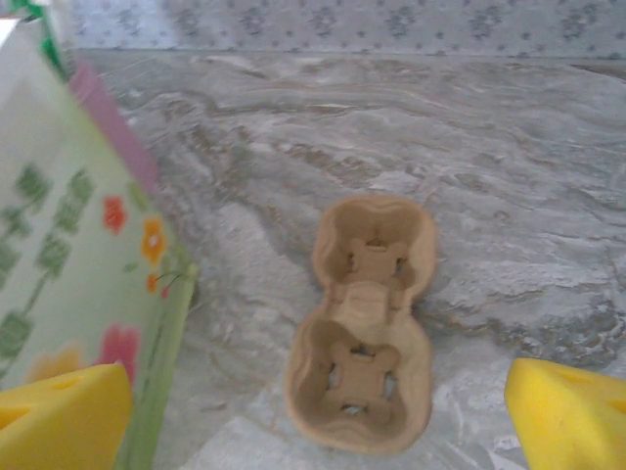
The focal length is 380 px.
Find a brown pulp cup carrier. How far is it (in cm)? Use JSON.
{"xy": [367, 324], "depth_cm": 30.2}
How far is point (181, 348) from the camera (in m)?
0.36
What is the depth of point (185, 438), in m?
0.32
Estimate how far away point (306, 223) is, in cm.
42.2
